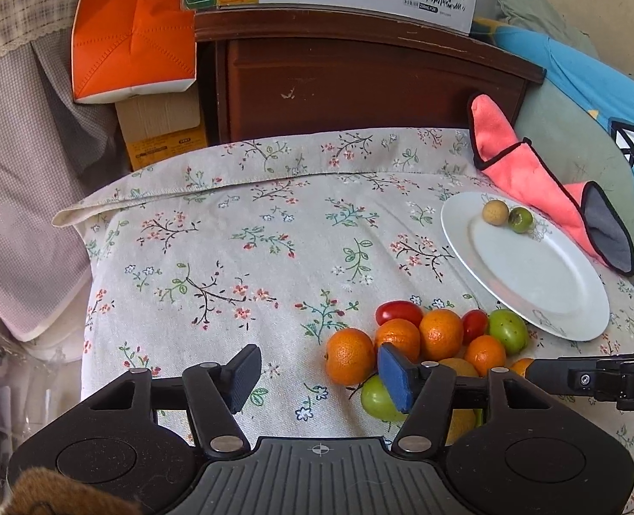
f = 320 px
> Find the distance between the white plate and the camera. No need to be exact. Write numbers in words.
Twenty-five centimetres
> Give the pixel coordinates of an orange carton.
(132, 36)
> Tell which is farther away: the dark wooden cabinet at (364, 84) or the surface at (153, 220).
The dark wooden cabinet at (364, 84)
